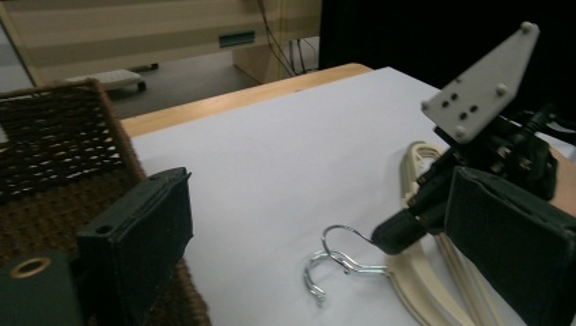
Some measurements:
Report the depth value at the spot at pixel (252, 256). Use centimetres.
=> Its depth is about 29.5 cm.
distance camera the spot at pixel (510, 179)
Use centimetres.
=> Somewhere near 19.7 cm.
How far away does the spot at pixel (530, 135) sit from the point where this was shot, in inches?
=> Estimated at 7.3 in.
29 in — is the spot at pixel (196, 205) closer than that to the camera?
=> yes
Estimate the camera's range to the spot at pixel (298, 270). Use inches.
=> Around 11.2 in.
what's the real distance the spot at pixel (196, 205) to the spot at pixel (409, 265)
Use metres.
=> ~0.235 m
